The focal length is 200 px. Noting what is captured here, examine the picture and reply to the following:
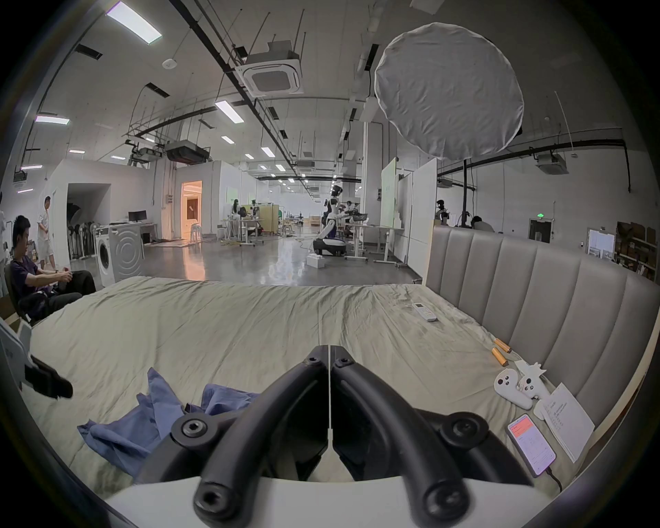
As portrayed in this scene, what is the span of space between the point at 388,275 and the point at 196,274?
121.41 inches

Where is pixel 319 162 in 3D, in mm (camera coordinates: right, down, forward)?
(-453, -4135, 7255)

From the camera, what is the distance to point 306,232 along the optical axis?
277.33 inches

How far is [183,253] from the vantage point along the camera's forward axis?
408.6cm

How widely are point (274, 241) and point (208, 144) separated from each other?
4819mm

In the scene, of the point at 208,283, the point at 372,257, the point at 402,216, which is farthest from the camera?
the point at 372,257

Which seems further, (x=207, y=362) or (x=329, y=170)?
(x=329, y=170)

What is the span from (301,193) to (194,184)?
4.278 meters

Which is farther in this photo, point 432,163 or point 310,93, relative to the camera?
point 310,93

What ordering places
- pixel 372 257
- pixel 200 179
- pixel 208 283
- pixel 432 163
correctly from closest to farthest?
pixel 208 283 < pixel 432 163 < pixel 372 257 < pixel 200 179

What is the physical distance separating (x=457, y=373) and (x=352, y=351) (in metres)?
0.291

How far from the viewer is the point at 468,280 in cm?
67.6

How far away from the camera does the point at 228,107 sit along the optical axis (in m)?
2.977

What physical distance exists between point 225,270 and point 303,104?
6021 millimetres

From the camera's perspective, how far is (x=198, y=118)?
4.545 meters

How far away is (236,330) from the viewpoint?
1.814 ft

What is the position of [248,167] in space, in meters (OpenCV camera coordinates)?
(-3.387, -4.002, 6.986)

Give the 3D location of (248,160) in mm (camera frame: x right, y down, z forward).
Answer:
(-3366, -4260, 6847)

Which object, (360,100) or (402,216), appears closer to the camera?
(402,216)

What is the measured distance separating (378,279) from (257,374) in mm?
2500

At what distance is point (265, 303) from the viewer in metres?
0.766

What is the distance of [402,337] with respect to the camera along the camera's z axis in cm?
56.4

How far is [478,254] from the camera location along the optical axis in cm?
62.0
